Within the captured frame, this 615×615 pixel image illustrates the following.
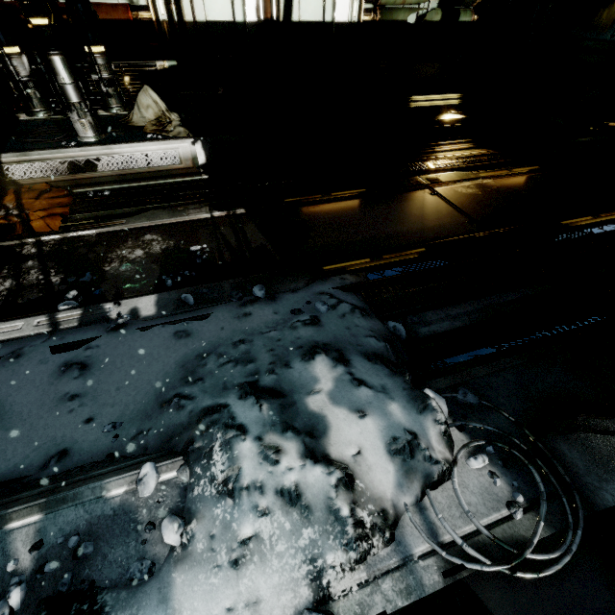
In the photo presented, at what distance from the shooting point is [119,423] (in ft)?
6.98

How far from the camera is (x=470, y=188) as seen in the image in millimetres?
5188

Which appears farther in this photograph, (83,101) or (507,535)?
(83,101)

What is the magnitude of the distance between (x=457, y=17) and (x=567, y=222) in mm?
5870

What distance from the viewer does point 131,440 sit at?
79.0 inches

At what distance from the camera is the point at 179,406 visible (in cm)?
204

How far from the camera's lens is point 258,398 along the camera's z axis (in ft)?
5.85

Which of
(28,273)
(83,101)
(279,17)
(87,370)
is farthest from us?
(279,17)

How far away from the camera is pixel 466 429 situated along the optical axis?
184cm

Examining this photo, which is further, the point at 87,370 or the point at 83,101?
the point at 83,101

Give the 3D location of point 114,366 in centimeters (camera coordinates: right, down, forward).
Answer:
(-160, 49, 256)

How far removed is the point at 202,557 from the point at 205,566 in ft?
0.12

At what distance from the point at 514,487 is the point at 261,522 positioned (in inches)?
52.2

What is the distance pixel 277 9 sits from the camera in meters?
5.92

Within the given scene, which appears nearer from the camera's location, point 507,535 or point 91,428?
point 507,535

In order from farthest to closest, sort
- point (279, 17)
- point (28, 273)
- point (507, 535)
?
1. point (279, 17)
2. point (28, 273)
3. point (507, 535)

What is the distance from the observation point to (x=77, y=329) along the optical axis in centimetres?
290

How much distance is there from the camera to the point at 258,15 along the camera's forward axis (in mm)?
5781

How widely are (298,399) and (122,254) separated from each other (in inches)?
122

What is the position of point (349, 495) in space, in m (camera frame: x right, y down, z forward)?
(0.19, 0.85, 1.39)

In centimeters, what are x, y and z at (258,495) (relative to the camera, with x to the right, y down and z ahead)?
(-22, 84, 138)

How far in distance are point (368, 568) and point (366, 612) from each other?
0.47 ft

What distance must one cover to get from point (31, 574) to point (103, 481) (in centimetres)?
39
